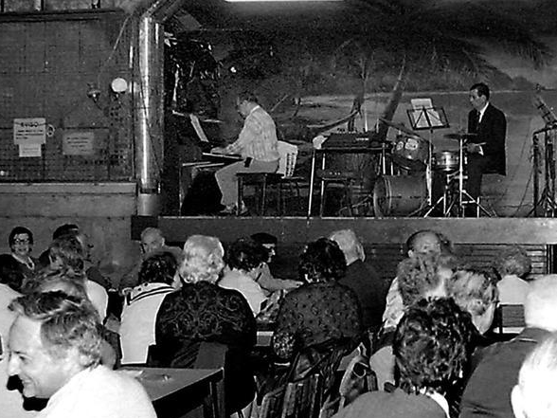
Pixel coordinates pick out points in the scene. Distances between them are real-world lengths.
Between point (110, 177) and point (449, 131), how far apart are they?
6.11 meters

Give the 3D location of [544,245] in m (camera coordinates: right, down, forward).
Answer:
(2.82, 0.38, 10.59)

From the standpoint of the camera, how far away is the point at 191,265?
210 inches

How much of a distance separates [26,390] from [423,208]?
9.22 metres

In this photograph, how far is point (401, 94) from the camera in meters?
15.7

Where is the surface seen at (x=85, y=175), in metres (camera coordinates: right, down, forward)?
(-2.21, -0.38, 11.63)

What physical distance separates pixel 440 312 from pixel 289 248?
7.88m

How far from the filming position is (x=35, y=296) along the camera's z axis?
3.20 meters

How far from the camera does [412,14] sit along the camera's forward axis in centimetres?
1502

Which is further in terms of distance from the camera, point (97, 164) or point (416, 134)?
point (416, 134)

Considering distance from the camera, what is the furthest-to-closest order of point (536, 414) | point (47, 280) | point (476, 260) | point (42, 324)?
point (476, 260), point (47, 280), point (42, 324), point (536, 414)

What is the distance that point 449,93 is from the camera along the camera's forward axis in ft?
51.2

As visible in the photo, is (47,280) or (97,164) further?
(97,164)

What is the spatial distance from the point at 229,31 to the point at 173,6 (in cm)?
399

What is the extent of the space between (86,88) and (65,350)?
9034mm

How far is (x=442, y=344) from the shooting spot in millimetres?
2950

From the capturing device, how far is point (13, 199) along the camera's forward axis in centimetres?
1171

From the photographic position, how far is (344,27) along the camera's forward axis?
50.9 ft

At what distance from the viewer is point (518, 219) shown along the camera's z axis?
10.5m

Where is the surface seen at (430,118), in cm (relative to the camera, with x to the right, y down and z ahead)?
(230, -136, 1513)

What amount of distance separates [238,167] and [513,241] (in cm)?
387

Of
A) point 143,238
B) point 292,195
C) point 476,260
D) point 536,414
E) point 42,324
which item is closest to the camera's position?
point 536,414

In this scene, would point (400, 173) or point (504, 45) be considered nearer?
point (400, 173)
